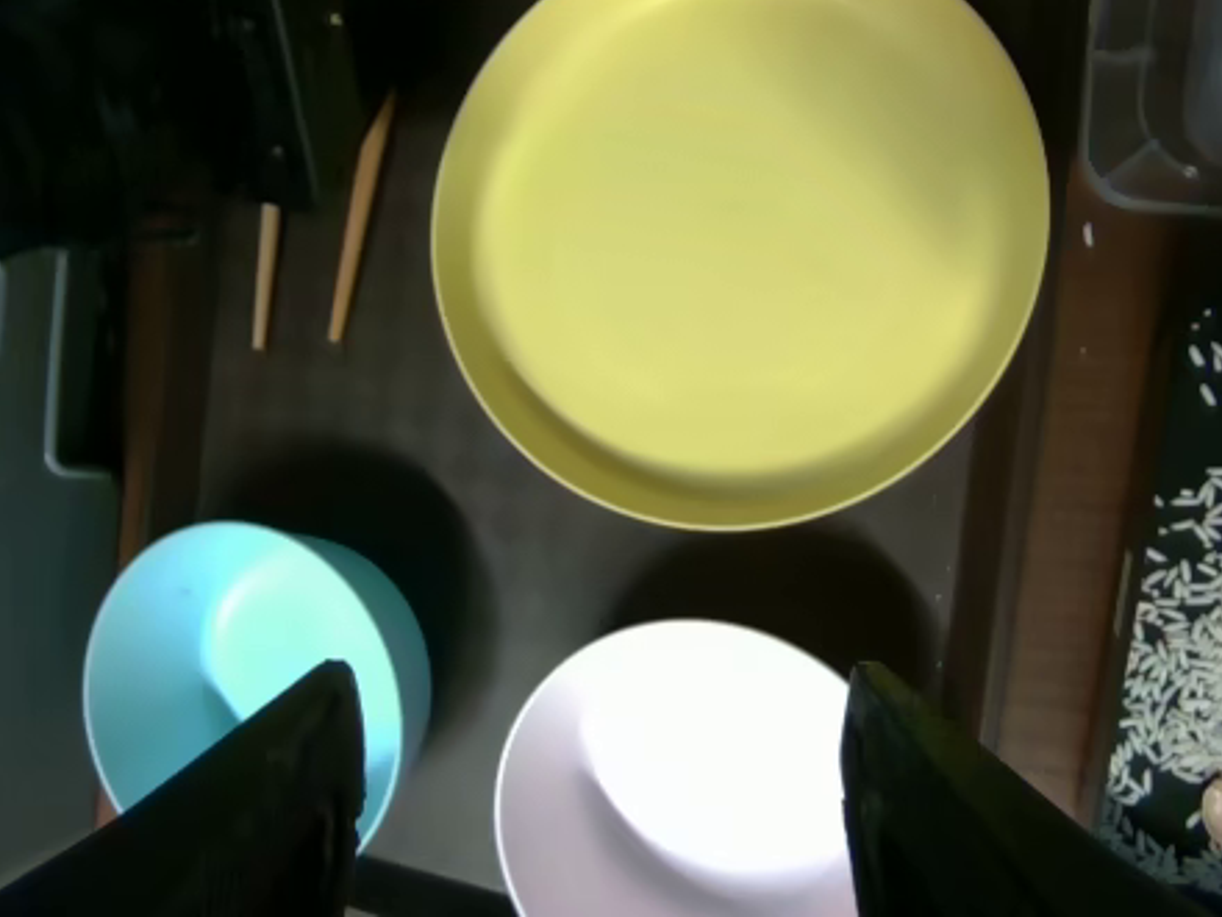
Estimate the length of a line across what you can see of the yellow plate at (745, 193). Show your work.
Actual span ≈ 18.5 cm
Edges: (434, 225), (1048, 225)
Span in the image = 1048 - 434 = 614 px
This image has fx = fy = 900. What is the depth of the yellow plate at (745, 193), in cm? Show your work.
Depth = focal length · actual span / span in the image = 900 · 18.5 / 614 = 27.1 cm
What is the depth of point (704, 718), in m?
0.286
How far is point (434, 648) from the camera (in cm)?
31.6
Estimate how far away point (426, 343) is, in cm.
31.7
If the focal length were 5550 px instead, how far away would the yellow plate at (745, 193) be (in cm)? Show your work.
Depth = focal length · actual span / span in the image = 5550 · 18.5 / 614 = 167.2 cm
